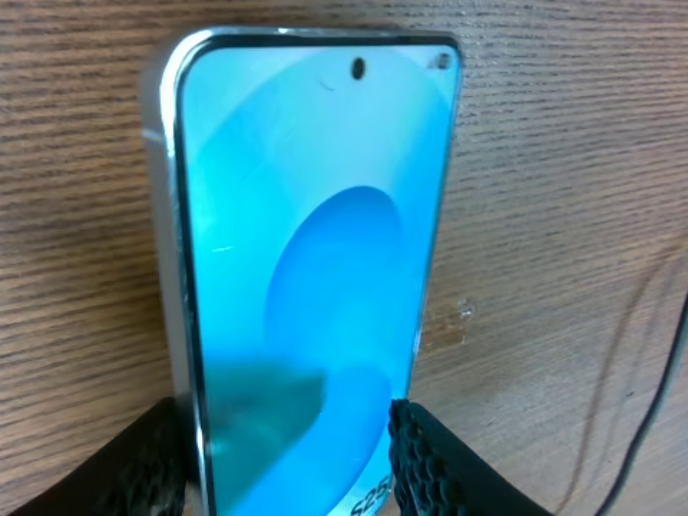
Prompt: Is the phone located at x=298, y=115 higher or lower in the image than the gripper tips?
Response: Higher

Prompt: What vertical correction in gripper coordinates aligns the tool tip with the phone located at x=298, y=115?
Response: 6.0 centimetres up

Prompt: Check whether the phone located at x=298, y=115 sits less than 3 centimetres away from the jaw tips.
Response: No

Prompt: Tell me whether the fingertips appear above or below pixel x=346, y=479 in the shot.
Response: Above

